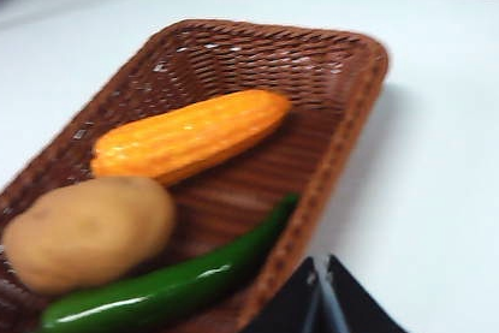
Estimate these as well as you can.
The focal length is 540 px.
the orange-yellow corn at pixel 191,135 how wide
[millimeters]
46 mm
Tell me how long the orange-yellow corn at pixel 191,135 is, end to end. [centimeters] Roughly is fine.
14 cm
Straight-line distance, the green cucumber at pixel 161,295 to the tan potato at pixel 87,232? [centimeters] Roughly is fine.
5 cm
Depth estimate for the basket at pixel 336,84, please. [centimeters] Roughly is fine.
42 cm
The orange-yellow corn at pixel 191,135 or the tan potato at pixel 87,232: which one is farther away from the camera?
the orange-yellow corn
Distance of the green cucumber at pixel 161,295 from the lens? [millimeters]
291 mm
